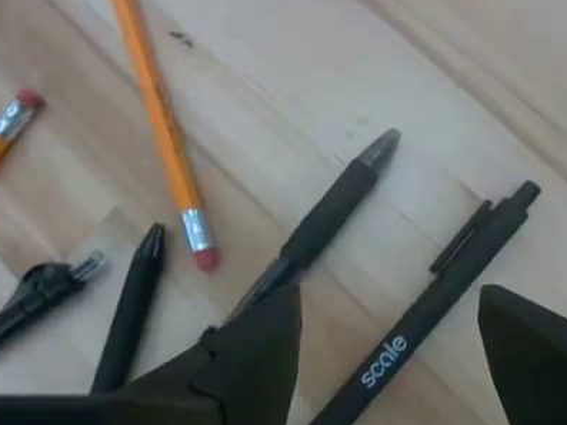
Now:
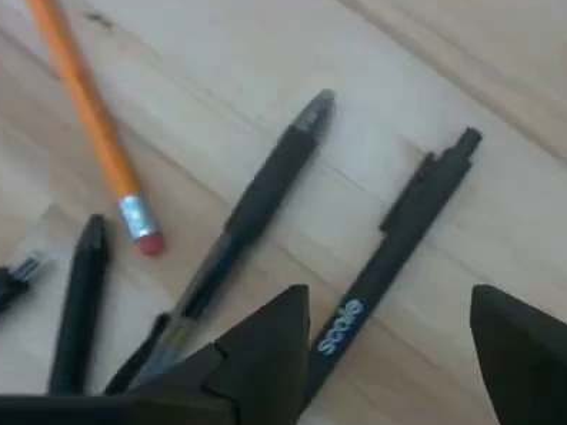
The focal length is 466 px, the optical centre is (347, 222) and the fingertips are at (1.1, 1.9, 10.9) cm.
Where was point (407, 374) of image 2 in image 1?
[443, 416]
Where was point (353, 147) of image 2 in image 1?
[412, 187]
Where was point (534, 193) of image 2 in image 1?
out of view
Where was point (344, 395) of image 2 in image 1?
out of view
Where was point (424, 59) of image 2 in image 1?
[490, 109]
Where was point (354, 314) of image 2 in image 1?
[399, 351]
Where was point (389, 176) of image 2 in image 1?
[444, 219]
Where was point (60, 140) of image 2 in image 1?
[132, 148]
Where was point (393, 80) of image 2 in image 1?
[457, 126]
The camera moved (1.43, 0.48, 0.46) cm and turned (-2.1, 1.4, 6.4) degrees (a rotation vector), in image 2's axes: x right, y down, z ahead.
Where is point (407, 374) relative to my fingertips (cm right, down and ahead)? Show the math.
Same point in image 1: (443, 416)
Lens distortion: small
With the camera's turn undone = (443, 416) rotated by (2.1, -1.4, -6.4) degrees = (450, 384)
Shift in x = 450 − 407 = 43 px
Pixels from centre = 450 − 347 = 103 px
Depth = (focal length × move right − pixels from centre × move ahead) ÷ shift = (466 × 1.43 − 103 × 0.46) ÷ 43 = (666.38 − 47.38) ÷ 43 = 619 ÷ 43 = 14.4 cm
Right of the camera = (x − centre x) × depth ÷ focal length = (407 − 347) × 14.4 ÷ 466 = 1.9 cm
Down from the camera = (y − centre y) × depth ÷ focal length = (374 − 222) × 14.4 ÷ 466 = 4.7 cm
Offset = (right, down, depth) − fingertips = (1.9, 4.7, 14.4) − (1.1, 1.9, 10.9) = (0.8, 2.8, 3.5) cm
Would the fingertips close on that exact spot? no
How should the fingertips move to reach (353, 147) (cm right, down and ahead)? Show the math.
Same point in image 1: (412, 187)
Lens distortion: small
With the camera's turn undone = (412, 187) rotated by (2.1, -1.4, -6.4) degrees = (395, 164)
Shift in x = 395 − 353 = 42 px
Pixels from centre = 395 − 347 = 48 px
Depth = (focal length × move right − pixels from centre × move ahead) ÷ shift = (466 × 1.43 − 48 × 0.46) ÷ 42 = (666.38 − 22.08) ÷ 42 = 644.3 ÷ 42 = 15.3 cm
Right of the camera = (x − centre x) × depth ÷ focal length = (353 − 347) × 15.3 ÷ 466 = 0.2 cm
Down from the camera = (y − centre y) × depth ÷ focal length = (147 − 222) × 15.3 ÷ 466 = -2.5 cm
Offset = (right, down, depth) − fingertips = (0.2, -2.5, 15.3) − (1.1, 1.9, 10.9) = (-0.9, -4.4, 4.4) cm
Would the fingertips close on that exact spot? no
